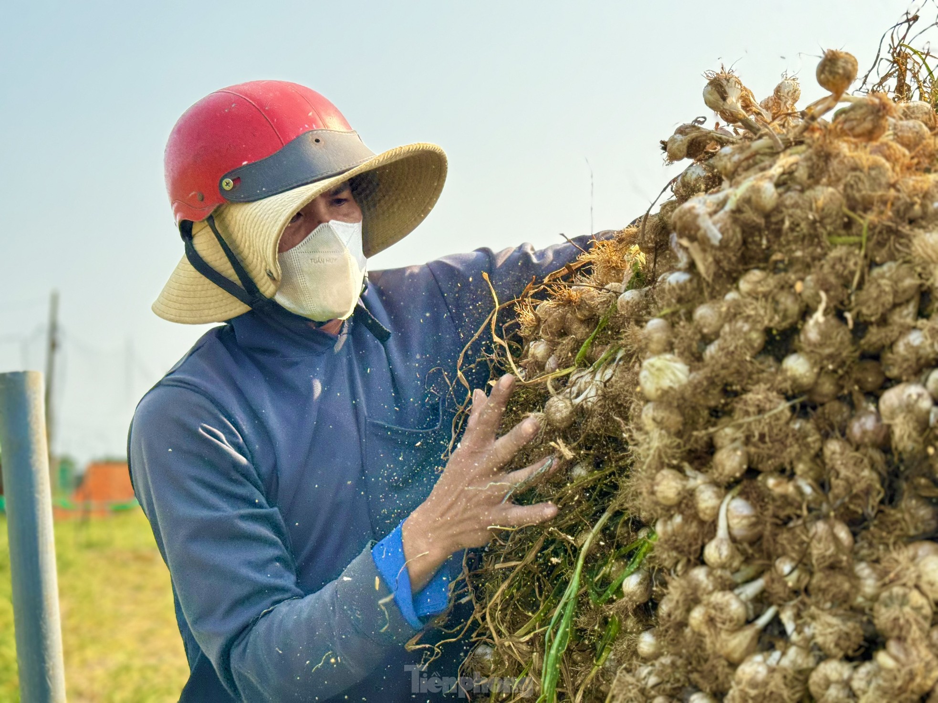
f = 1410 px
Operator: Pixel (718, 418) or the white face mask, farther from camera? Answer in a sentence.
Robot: That's the white face mask.
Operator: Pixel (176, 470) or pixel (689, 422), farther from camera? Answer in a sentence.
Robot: That's pixel (176, 470).
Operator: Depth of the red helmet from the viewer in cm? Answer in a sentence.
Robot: It's roughly 163 cm from the lens.
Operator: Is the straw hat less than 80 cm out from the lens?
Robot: No.
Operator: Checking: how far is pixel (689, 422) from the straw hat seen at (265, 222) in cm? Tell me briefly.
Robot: About 59 cm apart.
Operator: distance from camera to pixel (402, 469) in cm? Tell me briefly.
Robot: Looks like 160 cm.
